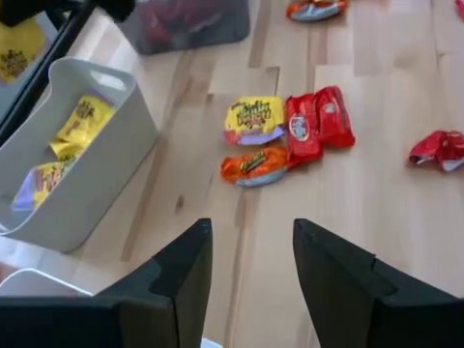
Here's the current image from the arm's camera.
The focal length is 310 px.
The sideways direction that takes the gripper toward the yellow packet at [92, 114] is left.
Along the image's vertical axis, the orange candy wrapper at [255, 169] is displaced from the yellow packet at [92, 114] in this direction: down.
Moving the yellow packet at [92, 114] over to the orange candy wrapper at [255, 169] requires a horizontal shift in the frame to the right.
